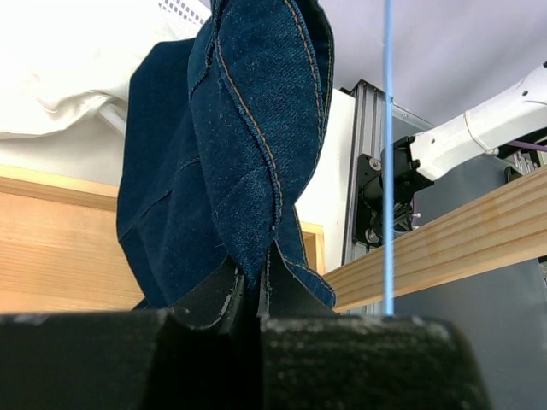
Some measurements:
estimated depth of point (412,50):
70.3 centimetres.
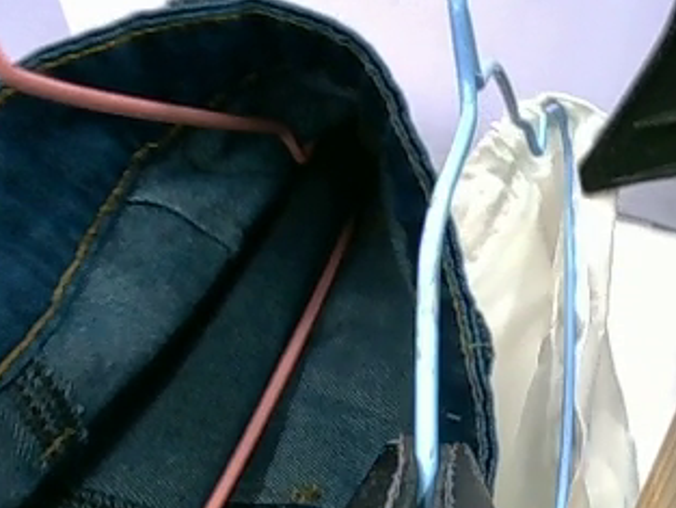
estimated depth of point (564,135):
39.7 centimetres.
